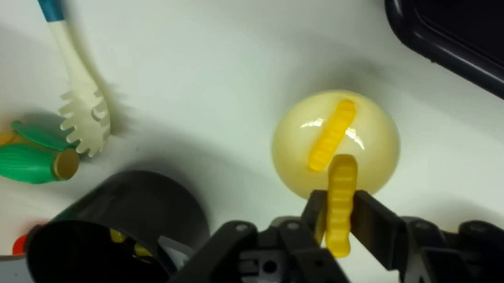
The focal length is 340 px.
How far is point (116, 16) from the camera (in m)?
0.232
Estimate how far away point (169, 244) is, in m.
0.232
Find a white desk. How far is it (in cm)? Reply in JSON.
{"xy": [185, 69], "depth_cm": 24.3}
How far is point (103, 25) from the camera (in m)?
0.236
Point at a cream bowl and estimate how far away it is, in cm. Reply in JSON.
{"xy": [295, 143], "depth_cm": 24.3}
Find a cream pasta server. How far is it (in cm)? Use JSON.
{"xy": [85, 115], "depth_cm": 26.1}
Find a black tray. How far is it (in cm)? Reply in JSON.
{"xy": [494, 64], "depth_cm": 18.7}
